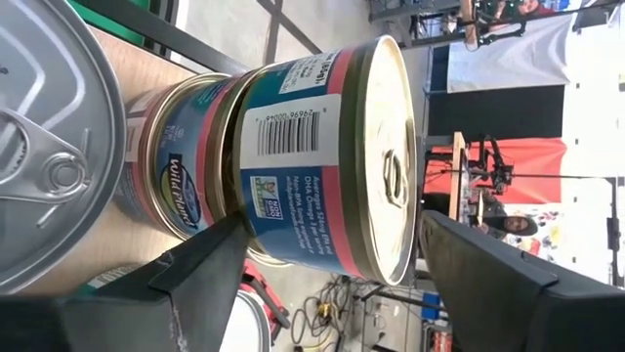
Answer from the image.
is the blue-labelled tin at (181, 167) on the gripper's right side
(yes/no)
No
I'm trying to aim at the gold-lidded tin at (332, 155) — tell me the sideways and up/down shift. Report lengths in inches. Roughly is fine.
0 inches to the left, then 1 inch up
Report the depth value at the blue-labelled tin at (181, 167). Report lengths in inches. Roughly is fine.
4 inches
